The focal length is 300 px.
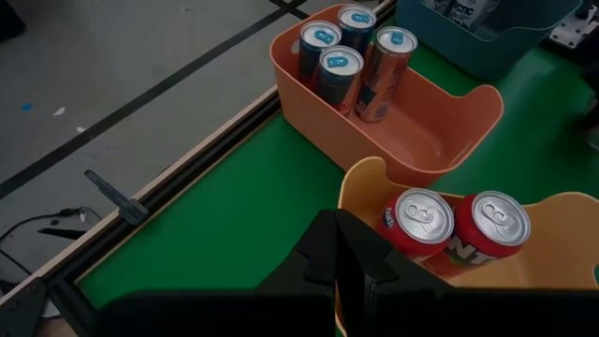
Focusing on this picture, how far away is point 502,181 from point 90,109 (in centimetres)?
176.2

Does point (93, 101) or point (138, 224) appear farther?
point (93, 101)

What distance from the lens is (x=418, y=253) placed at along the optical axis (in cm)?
26.9

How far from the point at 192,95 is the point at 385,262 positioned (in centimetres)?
170.7

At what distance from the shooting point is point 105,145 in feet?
4.644

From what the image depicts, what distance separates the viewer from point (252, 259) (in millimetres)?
372

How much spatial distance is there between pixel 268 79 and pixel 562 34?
1336 millimetres

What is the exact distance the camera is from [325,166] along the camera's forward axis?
44.6cm

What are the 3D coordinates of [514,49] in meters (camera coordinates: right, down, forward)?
(0.345, -0.199, 0.486)

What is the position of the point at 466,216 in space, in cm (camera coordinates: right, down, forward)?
(15.1, 4.1, 27.6)

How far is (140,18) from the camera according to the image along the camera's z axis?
75.17 inches

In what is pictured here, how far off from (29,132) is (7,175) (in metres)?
0.233

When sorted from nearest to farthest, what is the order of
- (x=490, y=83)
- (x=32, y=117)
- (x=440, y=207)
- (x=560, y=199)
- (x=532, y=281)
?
(x=440, y=207)
(x=560, y=199)
(x=532, y=281)
(x=490, y=83)
(x=32, y=117)

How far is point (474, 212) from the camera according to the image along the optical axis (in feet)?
0.898

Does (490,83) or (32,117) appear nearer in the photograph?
(490,83)

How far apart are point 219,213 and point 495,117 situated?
36.1cm

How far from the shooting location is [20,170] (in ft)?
4.325

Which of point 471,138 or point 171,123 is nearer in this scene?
point 471,138

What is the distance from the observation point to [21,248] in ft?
3.801

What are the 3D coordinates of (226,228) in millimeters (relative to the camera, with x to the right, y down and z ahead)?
(-96, 74, 390)

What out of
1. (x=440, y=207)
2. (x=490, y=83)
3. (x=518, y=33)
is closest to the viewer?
(x=440, y=207)

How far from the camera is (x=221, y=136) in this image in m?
0.443

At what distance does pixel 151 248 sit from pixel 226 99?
1349 mm
